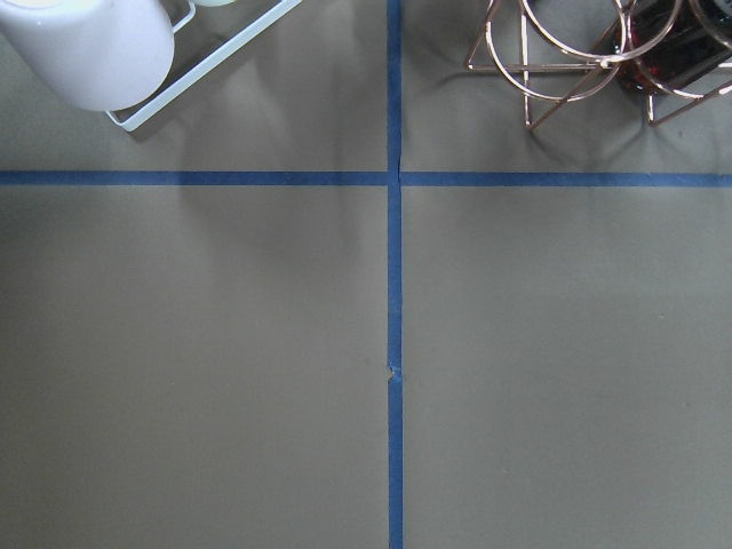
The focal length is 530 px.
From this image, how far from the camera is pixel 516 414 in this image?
1.223 feet

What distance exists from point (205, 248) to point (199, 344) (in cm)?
6.6

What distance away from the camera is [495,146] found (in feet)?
1.232

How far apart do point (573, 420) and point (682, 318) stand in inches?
4.18

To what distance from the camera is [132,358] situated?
36.5cm

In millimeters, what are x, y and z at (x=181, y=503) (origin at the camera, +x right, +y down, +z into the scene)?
(-127, 155, 364)

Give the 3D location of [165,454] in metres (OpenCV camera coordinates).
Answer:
(-0.138, 0.121, 0.365)

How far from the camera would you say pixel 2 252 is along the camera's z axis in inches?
14.32

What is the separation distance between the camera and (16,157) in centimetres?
36.5

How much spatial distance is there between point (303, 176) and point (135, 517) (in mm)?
261

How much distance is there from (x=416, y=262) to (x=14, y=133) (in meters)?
0.292

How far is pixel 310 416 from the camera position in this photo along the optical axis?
36.8cm

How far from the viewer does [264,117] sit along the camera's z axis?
0.371m

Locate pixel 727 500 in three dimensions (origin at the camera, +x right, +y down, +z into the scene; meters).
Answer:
(0.257, 0.159, 0.376)

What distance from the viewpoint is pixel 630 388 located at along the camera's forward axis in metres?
0.375

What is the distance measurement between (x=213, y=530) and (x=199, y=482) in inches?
1.35

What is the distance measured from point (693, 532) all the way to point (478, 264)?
24.4 cm

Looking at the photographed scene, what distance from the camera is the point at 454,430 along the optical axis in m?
0.371
